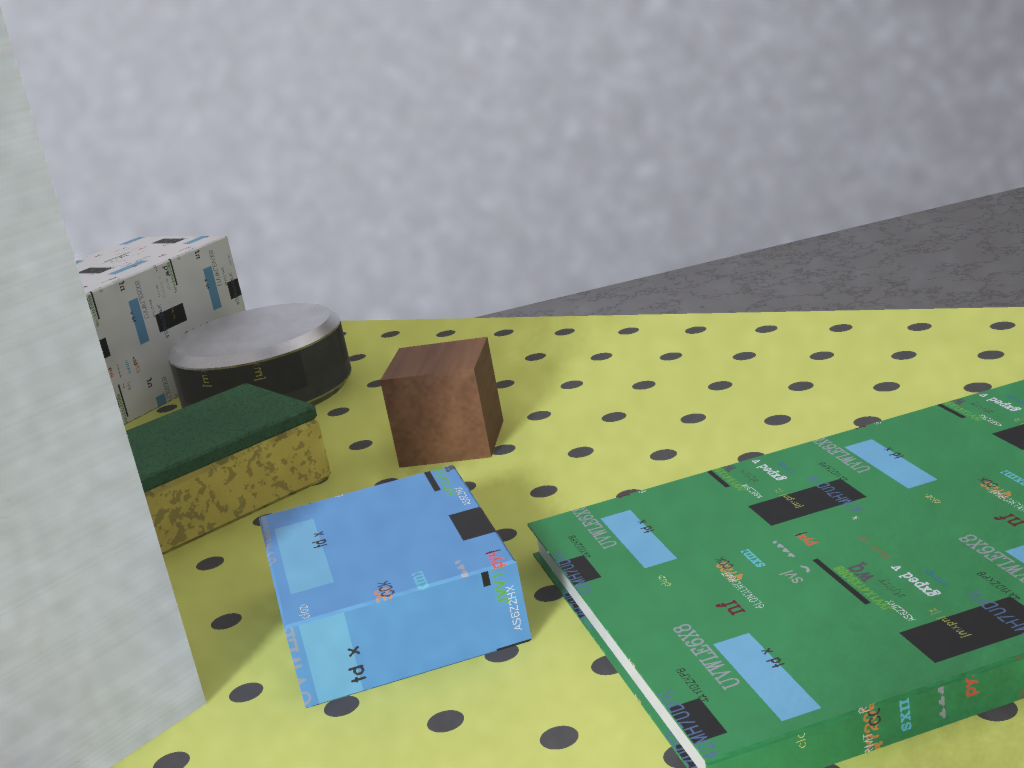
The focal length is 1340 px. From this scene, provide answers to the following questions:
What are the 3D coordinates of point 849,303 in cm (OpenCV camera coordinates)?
(82.9, -19.8, 328.9)

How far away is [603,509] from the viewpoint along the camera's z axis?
45.1 cm

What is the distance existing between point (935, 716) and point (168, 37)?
3.297 m

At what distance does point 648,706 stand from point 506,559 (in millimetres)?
63

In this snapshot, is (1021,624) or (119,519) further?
(119,519)

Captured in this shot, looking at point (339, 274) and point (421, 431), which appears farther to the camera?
point (339, 274)

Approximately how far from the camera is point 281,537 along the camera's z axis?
1.434 ft

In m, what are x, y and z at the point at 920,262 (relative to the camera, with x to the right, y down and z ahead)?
(1.067, -0.317, 3.496)

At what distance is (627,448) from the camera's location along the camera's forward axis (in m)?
0.526

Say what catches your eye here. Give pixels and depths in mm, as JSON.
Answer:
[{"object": "can", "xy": [264, 354], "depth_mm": 619}, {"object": "block", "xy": [442, 402], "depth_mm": 536}]

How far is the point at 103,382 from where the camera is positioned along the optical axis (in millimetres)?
365

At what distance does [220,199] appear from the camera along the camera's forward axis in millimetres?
3484

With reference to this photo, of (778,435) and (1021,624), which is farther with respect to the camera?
(778,435)

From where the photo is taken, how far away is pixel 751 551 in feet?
1.331

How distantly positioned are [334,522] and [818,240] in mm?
3571

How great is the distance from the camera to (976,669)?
1.084 feet

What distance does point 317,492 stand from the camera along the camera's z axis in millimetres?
540

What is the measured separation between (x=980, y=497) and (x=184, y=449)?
0.291m
